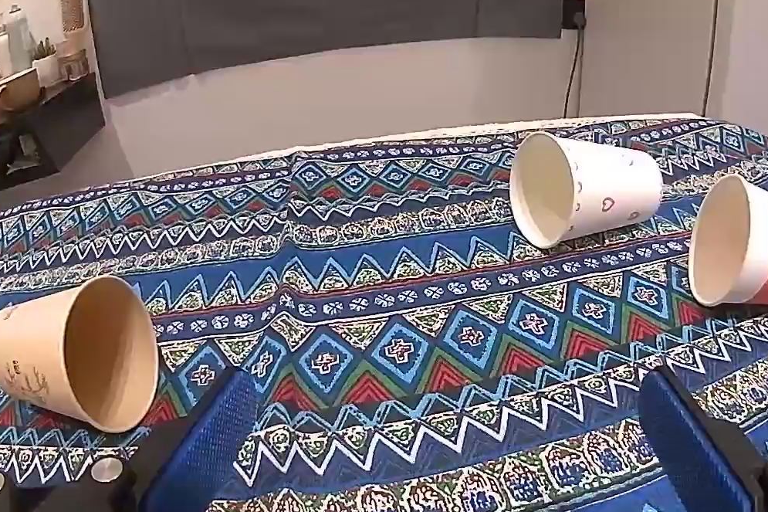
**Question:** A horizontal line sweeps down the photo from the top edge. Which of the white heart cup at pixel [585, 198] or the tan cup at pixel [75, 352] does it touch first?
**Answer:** the white heart cup

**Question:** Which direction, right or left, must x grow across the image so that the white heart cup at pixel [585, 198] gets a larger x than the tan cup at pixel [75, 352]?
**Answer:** right

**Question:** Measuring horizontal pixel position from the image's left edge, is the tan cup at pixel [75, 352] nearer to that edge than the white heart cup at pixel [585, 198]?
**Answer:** yes

